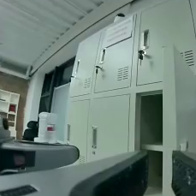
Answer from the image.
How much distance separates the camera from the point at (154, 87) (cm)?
44.4 centimetres
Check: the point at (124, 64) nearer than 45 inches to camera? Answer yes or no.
Yes
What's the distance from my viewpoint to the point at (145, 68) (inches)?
19.5 inches
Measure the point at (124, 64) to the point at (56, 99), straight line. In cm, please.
299.9 centimetres
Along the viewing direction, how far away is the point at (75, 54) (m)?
2.897 metres
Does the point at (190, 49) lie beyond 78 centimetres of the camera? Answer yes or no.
No
